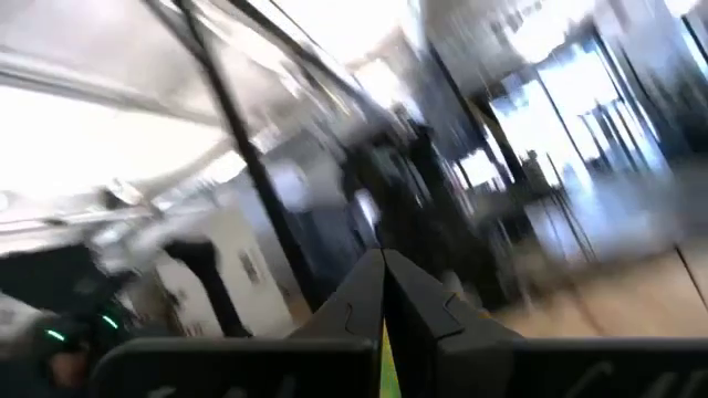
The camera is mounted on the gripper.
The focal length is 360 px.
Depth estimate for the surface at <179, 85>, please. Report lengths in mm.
I'd estimate 2933 millimeters.
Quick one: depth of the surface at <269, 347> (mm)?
About 34 millimeters.
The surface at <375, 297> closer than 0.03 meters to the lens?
no
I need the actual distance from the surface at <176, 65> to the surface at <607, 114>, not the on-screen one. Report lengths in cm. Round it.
Roughly 332 centimeters in a straight line.
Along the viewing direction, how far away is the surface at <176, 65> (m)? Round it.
Approximately 2.76 meters.
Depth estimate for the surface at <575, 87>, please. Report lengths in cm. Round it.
It's roughly 272 centimeters from the lens.
